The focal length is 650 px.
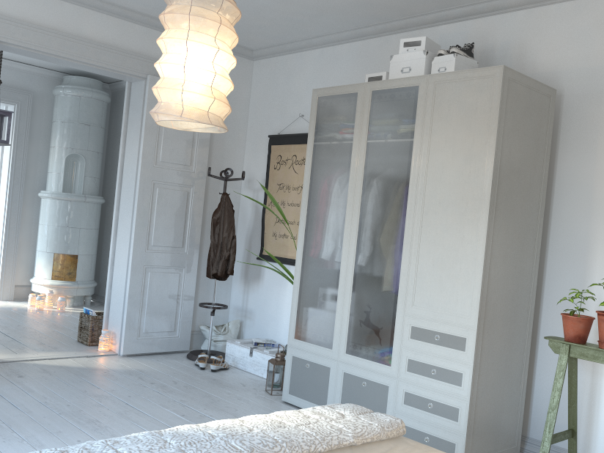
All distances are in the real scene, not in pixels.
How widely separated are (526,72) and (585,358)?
1859 mm

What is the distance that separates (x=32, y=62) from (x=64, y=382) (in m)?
4.52

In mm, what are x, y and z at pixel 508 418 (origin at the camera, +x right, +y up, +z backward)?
(1186, -1103, -3776)

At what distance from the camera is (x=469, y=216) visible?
355 cm

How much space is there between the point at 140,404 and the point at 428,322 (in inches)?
74.2

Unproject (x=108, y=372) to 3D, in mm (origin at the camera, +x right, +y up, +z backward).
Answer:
(-1444, -1089, -4791)

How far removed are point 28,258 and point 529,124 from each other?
20.5 feet

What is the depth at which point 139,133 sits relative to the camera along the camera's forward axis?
5403 millimetres

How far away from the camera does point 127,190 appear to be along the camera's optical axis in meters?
5.48

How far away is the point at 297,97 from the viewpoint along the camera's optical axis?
5.70 meters

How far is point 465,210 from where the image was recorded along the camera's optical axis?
357 centimetres

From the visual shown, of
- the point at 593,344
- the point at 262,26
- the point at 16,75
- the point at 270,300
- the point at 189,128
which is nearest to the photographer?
the point at 189,128

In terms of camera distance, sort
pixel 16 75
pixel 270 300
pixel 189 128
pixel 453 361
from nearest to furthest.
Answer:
pixel 189 128 < pixel 453 361 < pixel 270 300 < pixel 16 75

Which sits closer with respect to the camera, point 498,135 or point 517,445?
point 498,135

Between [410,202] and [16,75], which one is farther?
[16,75]

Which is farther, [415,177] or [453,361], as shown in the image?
[415,177]

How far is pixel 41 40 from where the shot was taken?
4745 millimetres

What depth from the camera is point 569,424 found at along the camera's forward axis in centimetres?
350

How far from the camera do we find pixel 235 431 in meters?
1.89

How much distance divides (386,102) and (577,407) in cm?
393

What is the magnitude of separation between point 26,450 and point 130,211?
8.49 feet

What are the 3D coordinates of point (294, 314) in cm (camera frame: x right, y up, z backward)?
(-5, -61, -447)

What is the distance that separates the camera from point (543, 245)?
13.2 ft
